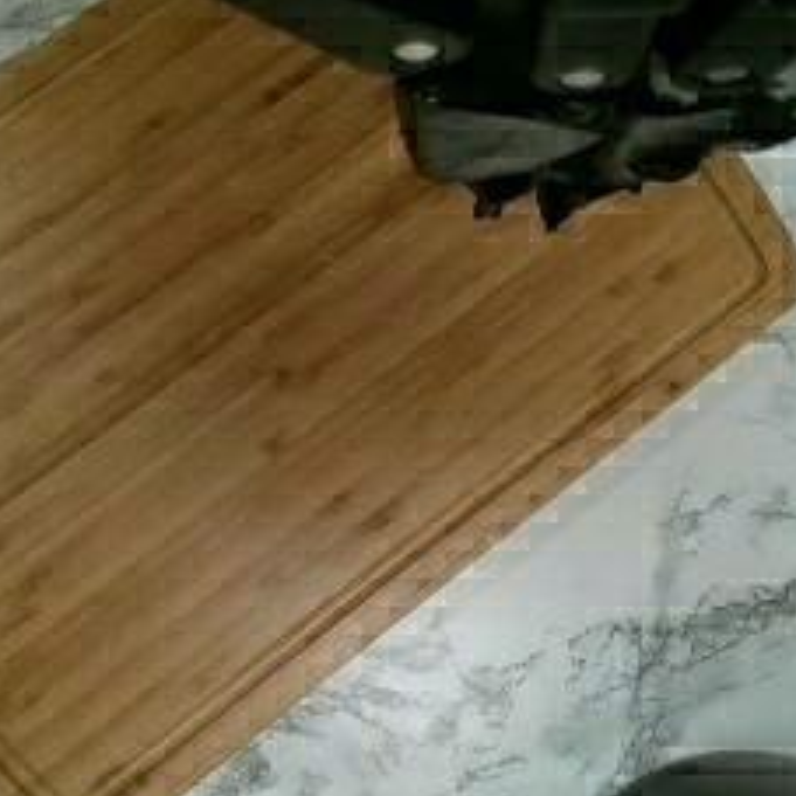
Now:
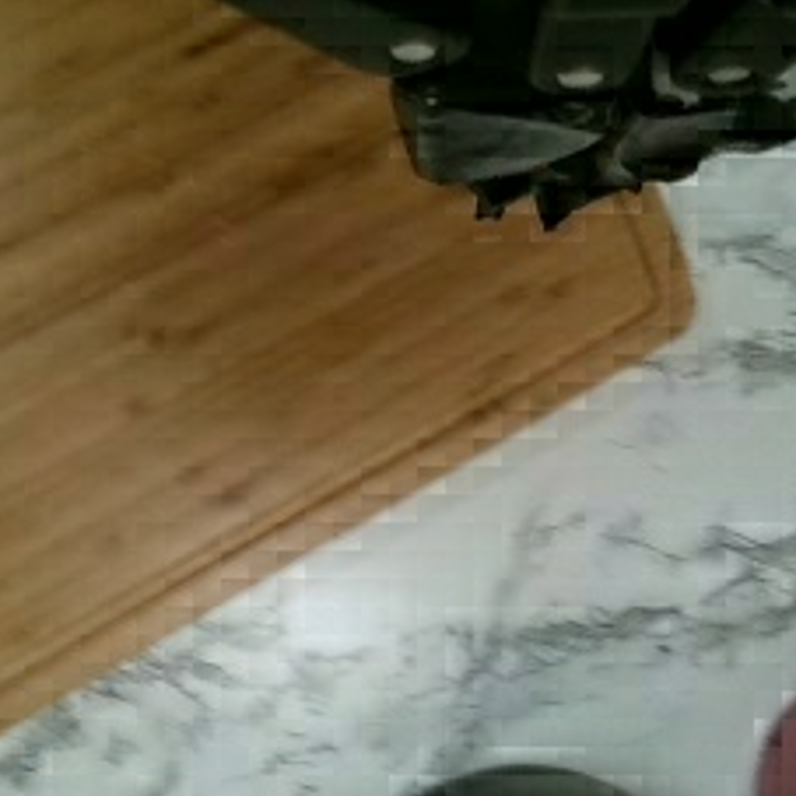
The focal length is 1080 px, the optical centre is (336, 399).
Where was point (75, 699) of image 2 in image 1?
[261, 739]
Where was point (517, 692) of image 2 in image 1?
[695, 680]
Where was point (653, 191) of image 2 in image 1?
[740, 165]
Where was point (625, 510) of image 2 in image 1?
[769, 484]
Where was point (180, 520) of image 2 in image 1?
[335, 549]
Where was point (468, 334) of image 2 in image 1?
[587, 331]
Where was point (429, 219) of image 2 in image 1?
[532, 225]
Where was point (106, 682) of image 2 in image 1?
[288, 719]
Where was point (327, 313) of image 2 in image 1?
[447, 329]
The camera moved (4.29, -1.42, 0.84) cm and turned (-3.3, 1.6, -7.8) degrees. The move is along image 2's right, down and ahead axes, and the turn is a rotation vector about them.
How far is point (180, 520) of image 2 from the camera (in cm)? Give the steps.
In image 1: (335, 549)
Lens distortion: small
Corrected for the turn = (335, 549) rotated by (3.3, -1.6, 7.8) degrees = (289, 483)
Parallax in x = 289 − 180 = 109 px
Pixels from centre = 289 − 336 = -47 px
Depth = (focal length × move right − pixels from centre × move ahead) / parallax = (1080 × 4.29 − (-47) × 0.84) / 109 = (4633.2 − (-39.48)) / 109 = 4672.68 / 109 = 42.9 cm
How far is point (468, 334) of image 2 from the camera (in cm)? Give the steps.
In image 1: (587, 331)
Lens distortion: small
Corrected for the turn = (587, 331) rotated by (3.3, -1.6, 7.8) degrees = (568, 302)
Parallax in x = 568 − 468 = 100 px
Pixels from centre = 568 − 336 = 232 px
Depth = (focal length × move right − pixels from centre × move ahead) / parallax = (1080 × 4.29 − 232 × 0.84) / 100 = (4633.2 − 194.88) / 100 = 4438.32 / 100 = 44.4 cm
